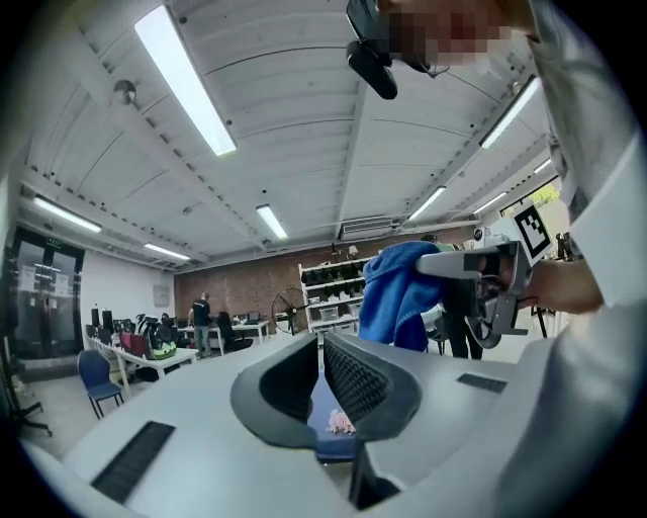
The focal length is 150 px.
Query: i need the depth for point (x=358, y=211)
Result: Estimated at 3357 millimetres.
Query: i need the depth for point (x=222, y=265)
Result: Estimated at 4240 millimetres.
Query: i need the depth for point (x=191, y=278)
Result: Estimated at 4105 millimetres.
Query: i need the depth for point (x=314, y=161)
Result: Estimated at 1819 millimetres.
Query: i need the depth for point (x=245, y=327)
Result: Estimated at 3292 millimetres.
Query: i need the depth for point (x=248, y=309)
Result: Estimated at 3956 millimetres.
